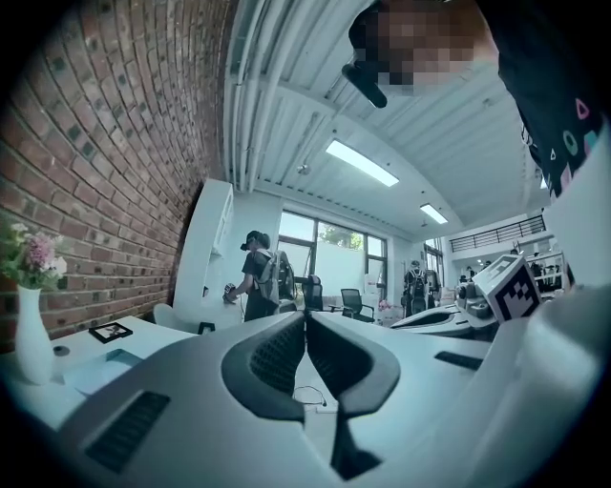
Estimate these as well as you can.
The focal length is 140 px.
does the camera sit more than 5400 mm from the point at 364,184 Nope.
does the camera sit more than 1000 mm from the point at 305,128 Yep.
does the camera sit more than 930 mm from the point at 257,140 Yep.
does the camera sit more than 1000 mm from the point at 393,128 Yep.
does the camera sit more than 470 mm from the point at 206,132 Yep.
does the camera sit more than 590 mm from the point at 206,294 Yep.
